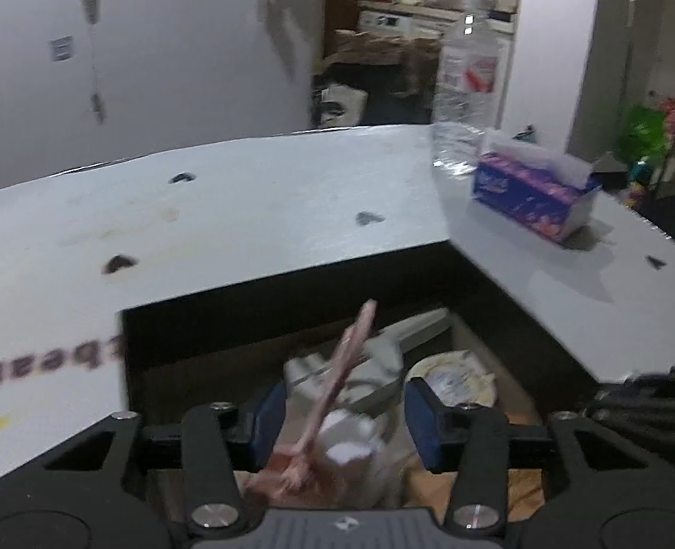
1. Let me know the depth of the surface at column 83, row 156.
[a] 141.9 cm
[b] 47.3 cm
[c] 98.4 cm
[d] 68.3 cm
c
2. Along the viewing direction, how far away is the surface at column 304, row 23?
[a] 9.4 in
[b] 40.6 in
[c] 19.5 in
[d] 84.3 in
b
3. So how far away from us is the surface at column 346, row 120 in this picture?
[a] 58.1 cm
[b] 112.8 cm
b
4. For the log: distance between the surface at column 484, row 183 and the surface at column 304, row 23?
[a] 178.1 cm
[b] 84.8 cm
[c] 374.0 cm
b
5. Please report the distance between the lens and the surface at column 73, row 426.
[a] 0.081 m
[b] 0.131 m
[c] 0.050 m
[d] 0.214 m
d
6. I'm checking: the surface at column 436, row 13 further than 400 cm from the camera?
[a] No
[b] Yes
a
